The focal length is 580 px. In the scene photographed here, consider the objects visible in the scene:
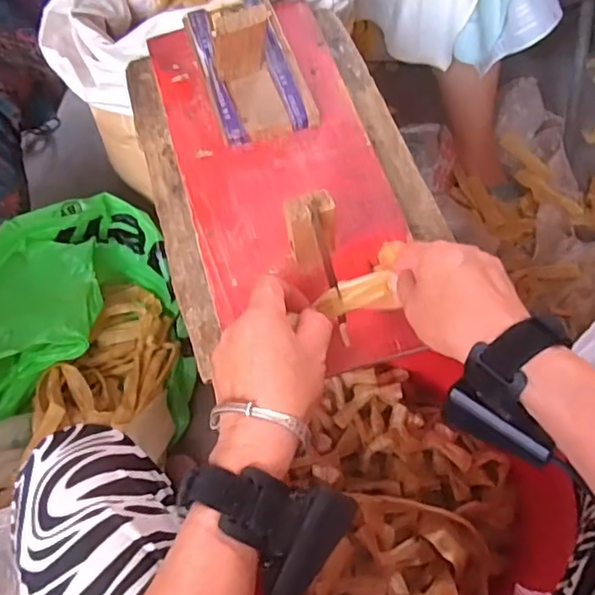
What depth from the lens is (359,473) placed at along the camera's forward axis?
1.948 feet

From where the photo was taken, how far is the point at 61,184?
1.023 metres

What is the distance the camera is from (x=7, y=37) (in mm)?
675

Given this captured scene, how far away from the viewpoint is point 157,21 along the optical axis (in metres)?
0.561

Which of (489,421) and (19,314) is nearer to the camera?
(489,421)

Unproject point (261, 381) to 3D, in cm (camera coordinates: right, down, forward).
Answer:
(-2.1, 4.8, 34.1)

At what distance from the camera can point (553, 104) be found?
100.4 centimetres

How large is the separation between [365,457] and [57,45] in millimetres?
603

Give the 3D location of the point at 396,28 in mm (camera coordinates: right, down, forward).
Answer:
(134, -365, 758)

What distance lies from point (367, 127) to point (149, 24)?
249 mm

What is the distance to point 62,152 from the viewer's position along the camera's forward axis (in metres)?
1.046

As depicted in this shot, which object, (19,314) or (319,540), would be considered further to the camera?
(19,314)

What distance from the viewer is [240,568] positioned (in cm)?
30.5

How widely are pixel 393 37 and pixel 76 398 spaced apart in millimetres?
665

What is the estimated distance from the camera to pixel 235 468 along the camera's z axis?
31.7cm

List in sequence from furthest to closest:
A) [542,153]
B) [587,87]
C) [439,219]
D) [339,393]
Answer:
[587,87] → [542,153] → [339,393] → [439,219]

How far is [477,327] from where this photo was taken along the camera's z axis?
340 millimetres

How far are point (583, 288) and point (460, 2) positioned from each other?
43.4cm

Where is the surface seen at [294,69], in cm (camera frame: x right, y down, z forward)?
(-0.3, -20.7, 51.2)

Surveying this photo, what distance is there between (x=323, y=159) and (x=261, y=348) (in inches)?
8.55

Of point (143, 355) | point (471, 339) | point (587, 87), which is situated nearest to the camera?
point (471, 339)

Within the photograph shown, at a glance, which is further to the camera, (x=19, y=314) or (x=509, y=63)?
(x=509, y=63)

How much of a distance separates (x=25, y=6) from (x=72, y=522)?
1.966ft
